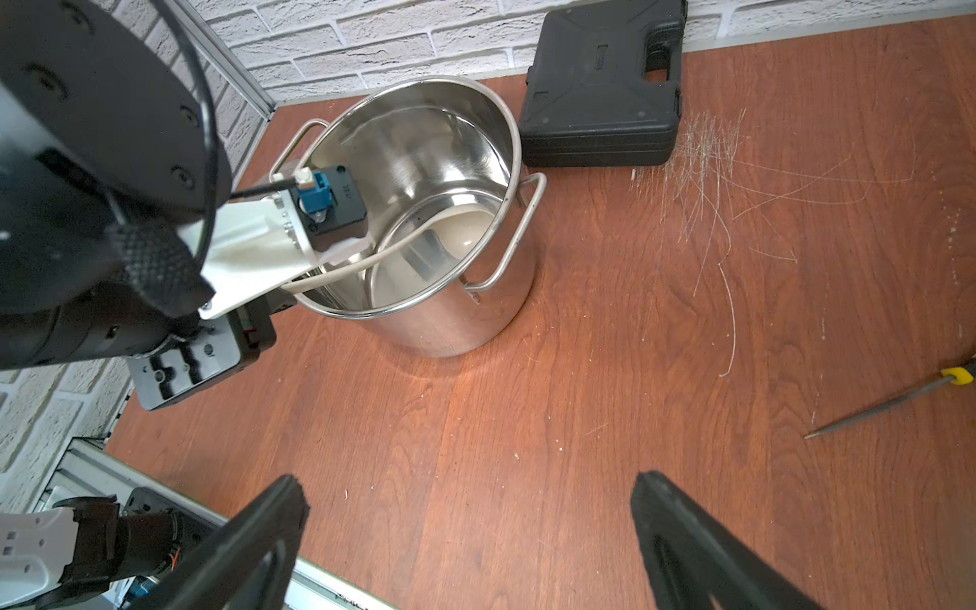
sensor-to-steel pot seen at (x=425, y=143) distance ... 0.439 metres
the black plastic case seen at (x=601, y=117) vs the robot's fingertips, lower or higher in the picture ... higher
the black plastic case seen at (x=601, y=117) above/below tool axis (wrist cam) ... 0.087 metres up
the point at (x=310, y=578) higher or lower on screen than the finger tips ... lower
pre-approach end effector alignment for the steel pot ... 0.064 metres to the left and 0.059 metres up
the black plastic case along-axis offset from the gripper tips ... 0.399 metres
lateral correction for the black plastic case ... right
